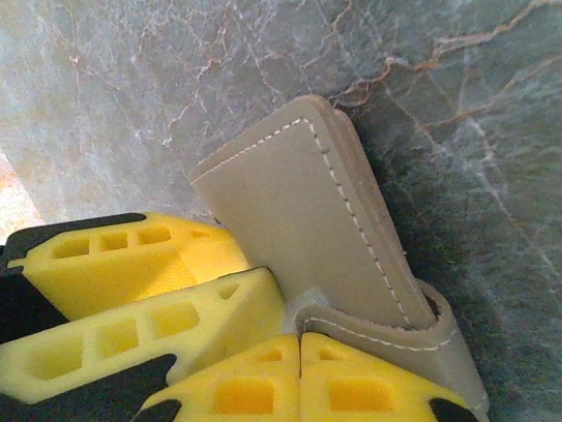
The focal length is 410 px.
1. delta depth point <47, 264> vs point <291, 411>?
Along the optical axis, point <47, 264> is offset behind point <291, 411> by 52 mm.
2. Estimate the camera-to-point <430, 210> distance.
From the viewpoint of this photo, point <430, 210> is 81 mm away.
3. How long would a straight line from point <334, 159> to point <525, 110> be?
The direct distance between point <334, 159> and point <525, 110> works out to 31 mm.
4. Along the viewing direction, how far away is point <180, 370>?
In this image, the depth of point <180, 370> is roughly 80 mm.
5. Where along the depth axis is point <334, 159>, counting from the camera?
The estimated depth of point <334, 159> from the camera is 71 mm.
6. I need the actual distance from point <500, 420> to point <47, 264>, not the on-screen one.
A straight line from point <500, 420> to point <47, 264> would be 124 mm long.
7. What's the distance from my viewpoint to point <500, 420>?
The distance between the lens and point <500, 420> is 96 mm.
